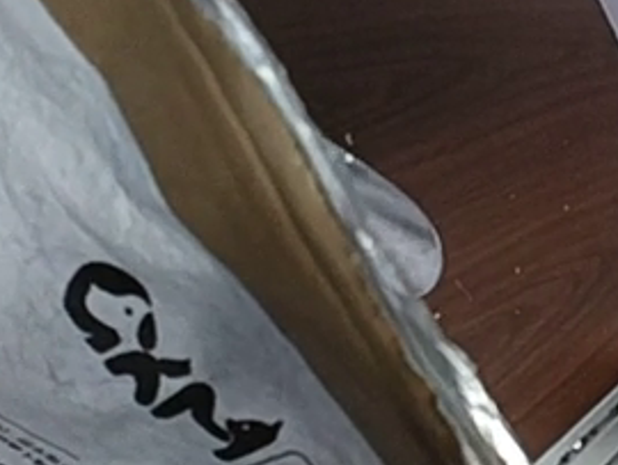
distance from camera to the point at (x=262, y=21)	484 millimetres.
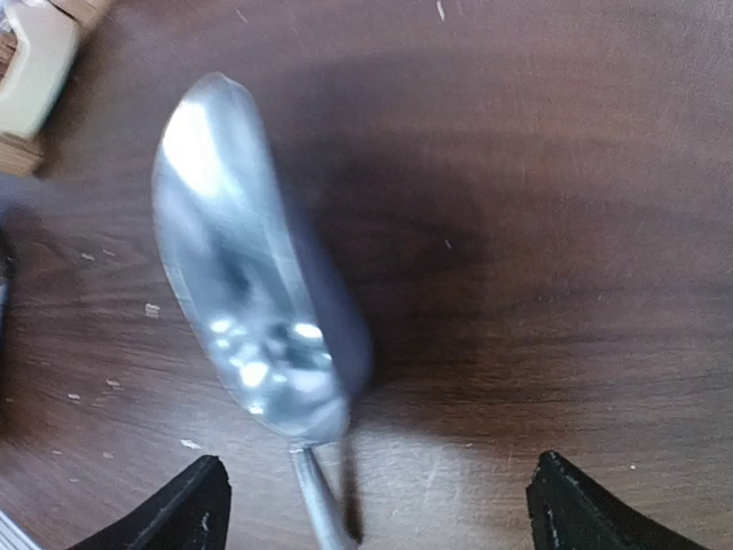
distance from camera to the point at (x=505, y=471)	129 millimetres.
